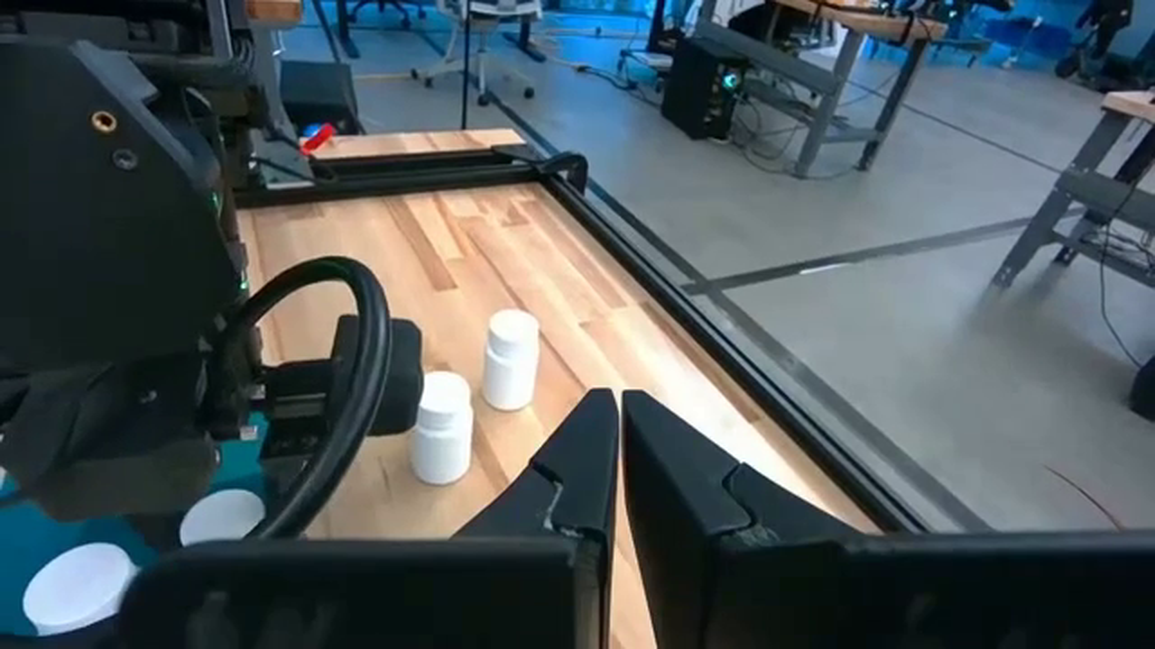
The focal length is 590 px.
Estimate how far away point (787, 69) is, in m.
3.210
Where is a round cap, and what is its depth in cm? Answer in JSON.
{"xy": [74, 592], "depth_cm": 23.9}
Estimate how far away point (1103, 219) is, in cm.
253.4
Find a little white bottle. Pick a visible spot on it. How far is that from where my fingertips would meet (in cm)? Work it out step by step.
Where the fingertips would meet: pixel (629, 421), depth: about 10.9 cm
Little white bottle: pixel (511, 345), depth: about 42.1 cm
Forward = object depth - fingertip depth = 42.1 - 10.9 = 31.2 cm
Right of the fingertips: about -5.4 cm
Down from the fingertips: about -0.2 cm
Straight-line distance = sqrt(forward^2 + right^2 + down^2) = sqrt(31.2^2 + (-5.4)^2 + (-0.2)^2) = 31.7 cm
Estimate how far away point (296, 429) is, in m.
0.248
